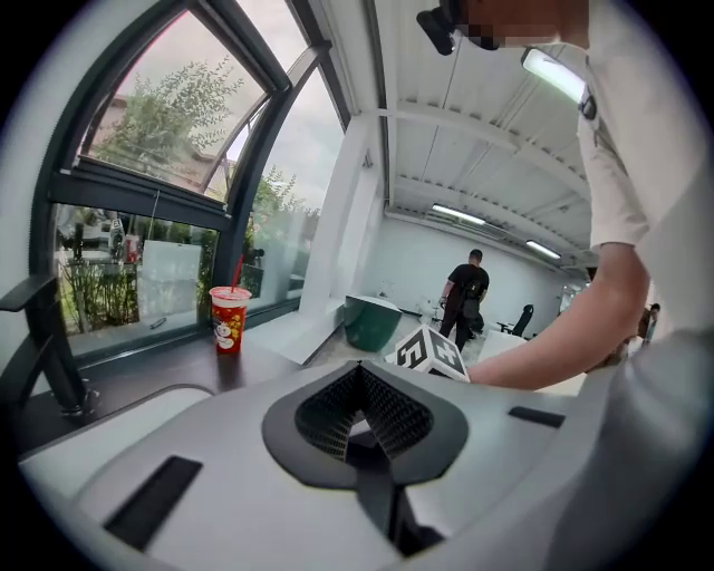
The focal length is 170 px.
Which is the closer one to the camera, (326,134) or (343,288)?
(326,134)

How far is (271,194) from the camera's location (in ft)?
3.40

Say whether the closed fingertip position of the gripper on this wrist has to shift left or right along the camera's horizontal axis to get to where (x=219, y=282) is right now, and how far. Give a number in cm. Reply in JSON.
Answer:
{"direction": "left", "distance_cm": 71.7}

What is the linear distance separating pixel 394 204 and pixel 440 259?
78.66 inches

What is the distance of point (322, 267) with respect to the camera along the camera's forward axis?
1.49 m

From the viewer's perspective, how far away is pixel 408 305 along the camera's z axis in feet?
14.95

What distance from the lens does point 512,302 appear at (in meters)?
4.15

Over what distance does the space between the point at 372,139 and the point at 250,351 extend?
2.48 metres

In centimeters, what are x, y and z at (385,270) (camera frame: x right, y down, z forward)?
(73.4, -31.2, 460.0)

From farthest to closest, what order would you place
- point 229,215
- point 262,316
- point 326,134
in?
point 326,134 > point 262,316 > point 229,215

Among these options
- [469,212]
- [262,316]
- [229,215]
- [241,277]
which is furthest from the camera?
[469,212]

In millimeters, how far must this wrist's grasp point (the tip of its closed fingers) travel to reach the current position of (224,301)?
330

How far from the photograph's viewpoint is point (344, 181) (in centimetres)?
140.5

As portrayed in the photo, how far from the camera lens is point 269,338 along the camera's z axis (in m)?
1.02

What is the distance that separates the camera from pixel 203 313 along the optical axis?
2.376 feet

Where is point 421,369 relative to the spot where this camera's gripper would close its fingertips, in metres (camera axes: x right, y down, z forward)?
(0.054, 0.035, 0.041)

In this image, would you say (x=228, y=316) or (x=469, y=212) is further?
(x=469, y=212)

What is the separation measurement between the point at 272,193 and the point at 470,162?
2825 mm

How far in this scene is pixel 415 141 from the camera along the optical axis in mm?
1999

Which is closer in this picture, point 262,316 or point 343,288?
point 262,316

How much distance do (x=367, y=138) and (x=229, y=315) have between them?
194.0 cm

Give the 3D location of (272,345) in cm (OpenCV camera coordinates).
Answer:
(-54.3, 40.2, 96.1)

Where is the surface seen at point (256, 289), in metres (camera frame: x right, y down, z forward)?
(-0.789, 0.060, 1.178)

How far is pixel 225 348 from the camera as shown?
30.9 cm

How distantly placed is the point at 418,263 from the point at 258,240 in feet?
13.65

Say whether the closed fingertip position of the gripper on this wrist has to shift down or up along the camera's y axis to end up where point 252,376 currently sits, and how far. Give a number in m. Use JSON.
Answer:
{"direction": "down", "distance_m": 0.140}

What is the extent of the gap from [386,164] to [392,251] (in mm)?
2323
